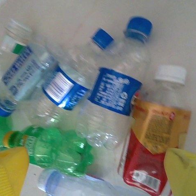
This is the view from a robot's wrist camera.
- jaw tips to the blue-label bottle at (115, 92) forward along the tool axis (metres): 0.086
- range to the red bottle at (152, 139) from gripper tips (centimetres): 8.1
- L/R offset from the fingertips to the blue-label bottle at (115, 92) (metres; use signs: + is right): 0.020
